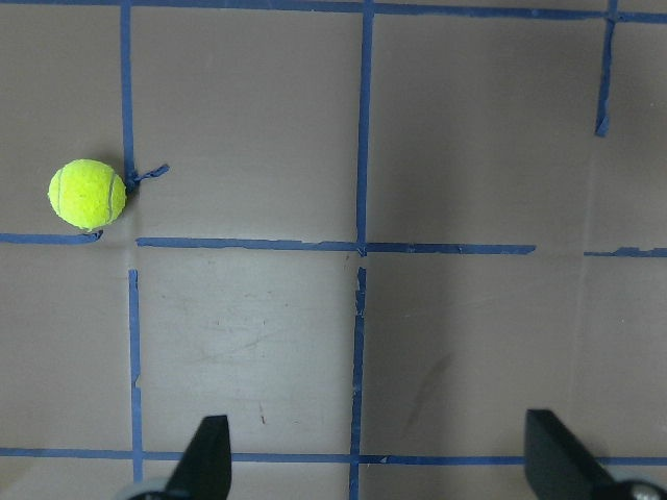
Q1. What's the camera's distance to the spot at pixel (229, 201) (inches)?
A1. It's about 19.6 in away.

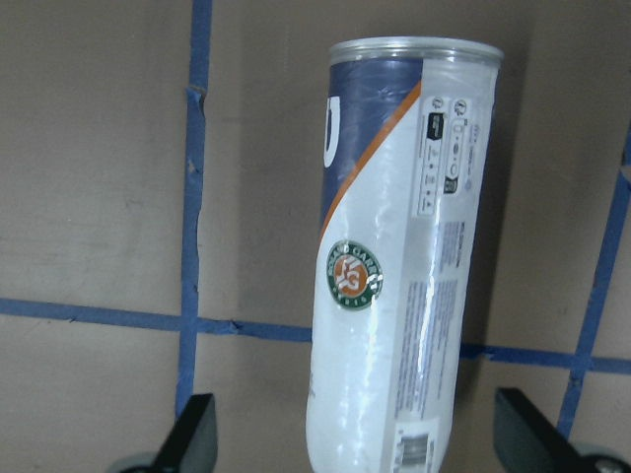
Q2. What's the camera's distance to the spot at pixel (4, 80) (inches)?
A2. It's about 9.5 in away.

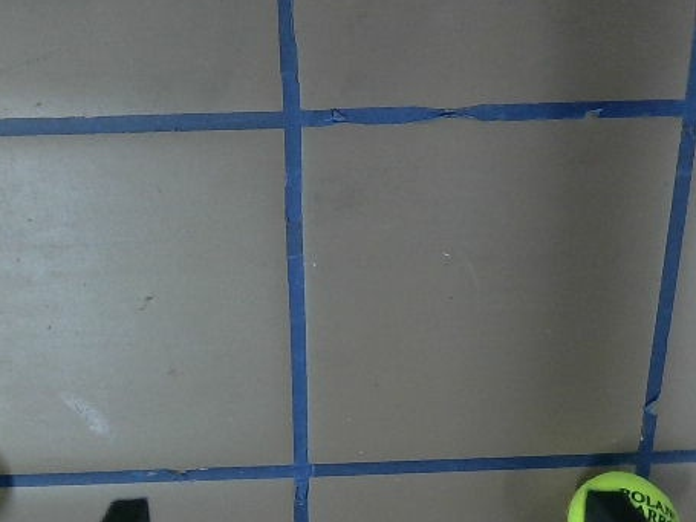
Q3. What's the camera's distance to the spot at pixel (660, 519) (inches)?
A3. It's about 17.7 in away.

